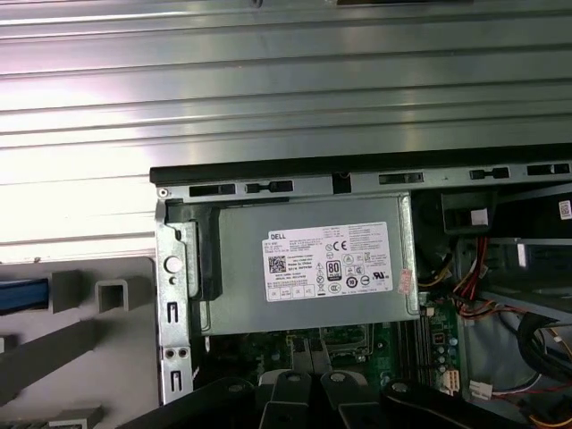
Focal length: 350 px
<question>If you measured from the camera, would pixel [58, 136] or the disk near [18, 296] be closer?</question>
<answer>the disk near [18, 296]</answer>
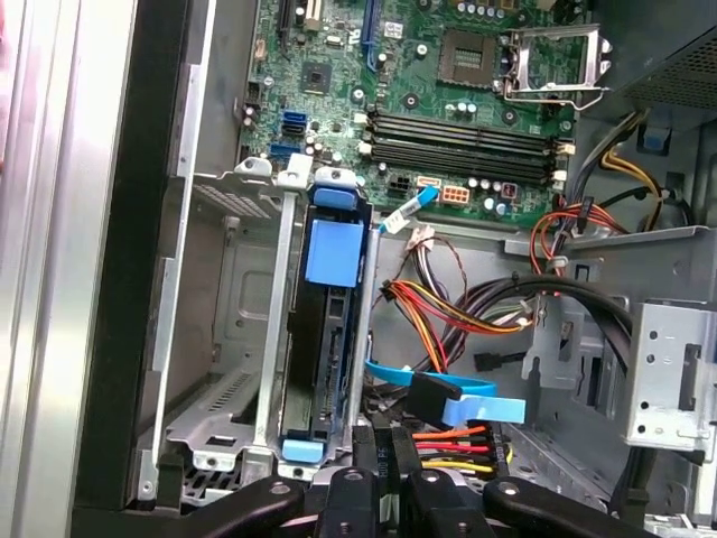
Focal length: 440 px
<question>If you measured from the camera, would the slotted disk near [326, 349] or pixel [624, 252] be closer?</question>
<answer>the slotted disk near [326, 349]</answer>
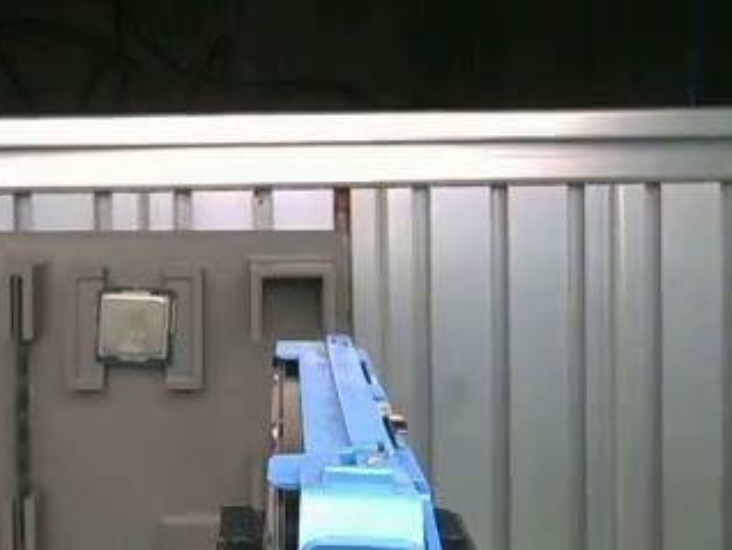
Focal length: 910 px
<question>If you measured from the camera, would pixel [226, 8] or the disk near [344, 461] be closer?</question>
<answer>the disk near [344, 461]</answer>
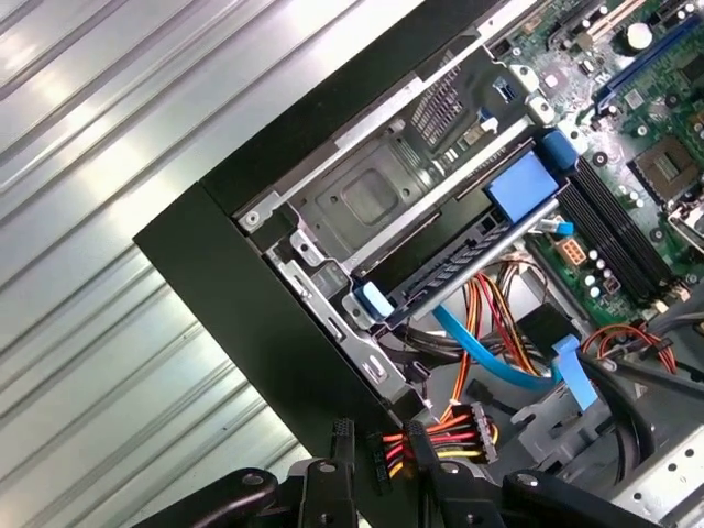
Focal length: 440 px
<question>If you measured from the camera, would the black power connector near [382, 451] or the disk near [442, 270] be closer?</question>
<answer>the black power connector</answer>
